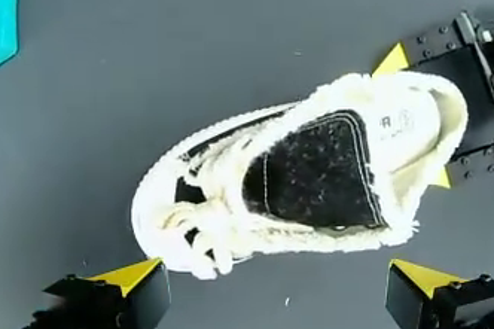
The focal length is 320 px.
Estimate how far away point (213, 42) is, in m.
0.245
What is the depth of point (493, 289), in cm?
6.3
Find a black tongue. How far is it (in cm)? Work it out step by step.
Pixel: (311, 179)
Endpoints: (298, 130), (316, 227)
Apparent span = sqrt((316 - 298)**2 + (227 - 130)**2) = 99 px
Real span ~ 5.1 cm
Depth = focal length * real span / apparent span = 320 * 5.1 / 99 = 16.5 cm
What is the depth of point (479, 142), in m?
0.258
